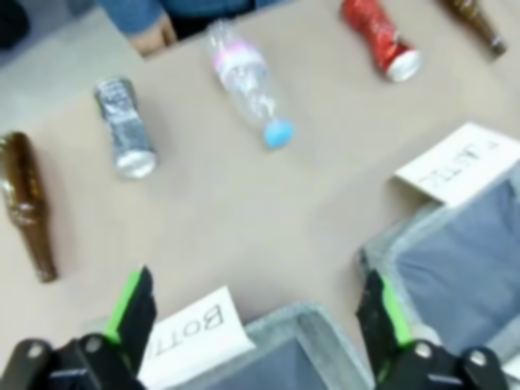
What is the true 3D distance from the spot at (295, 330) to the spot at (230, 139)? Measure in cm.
23.2 cm
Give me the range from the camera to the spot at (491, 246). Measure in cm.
42.2 cm
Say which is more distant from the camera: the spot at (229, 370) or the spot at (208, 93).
the spot at (208, 93)
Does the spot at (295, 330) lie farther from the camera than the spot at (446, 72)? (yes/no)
no
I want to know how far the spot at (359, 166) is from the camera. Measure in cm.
44.8 cm
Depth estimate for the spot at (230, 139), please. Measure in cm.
45.6 cm
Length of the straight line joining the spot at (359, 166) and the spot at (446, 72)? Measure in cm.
20.4 cm
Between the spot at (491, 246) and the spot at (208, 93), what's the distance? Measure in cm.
41.1 cm
